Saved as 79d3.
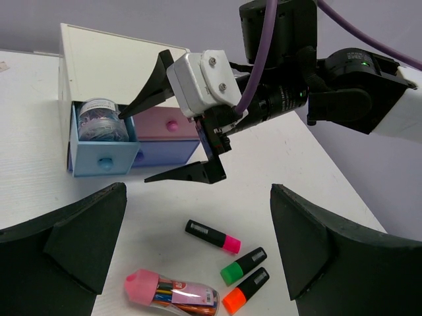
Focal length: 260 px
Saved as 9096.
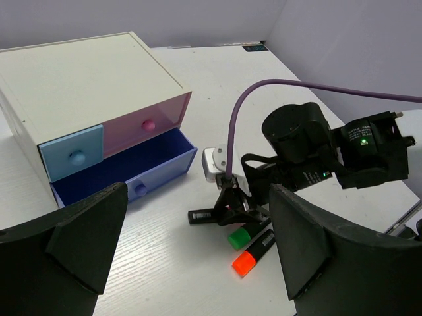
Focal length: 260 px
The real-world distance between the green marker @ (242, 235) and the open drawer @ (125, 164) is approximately 247 mm.
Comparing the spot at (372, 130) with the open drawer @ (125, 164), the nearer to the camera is the spot at (372, 130).
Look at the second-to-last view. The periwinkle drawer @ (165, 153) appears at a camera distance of 489 mm.
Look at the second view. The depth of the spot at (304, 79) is 910 mm.
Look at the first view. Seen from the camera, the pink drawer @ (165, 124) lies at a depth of 424 mm.
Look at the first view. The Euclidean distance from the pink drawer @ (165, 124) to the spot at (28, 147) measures 231 mm.
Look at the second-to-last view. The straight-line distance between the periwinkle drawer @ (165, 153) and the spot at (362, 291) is 444 mm.
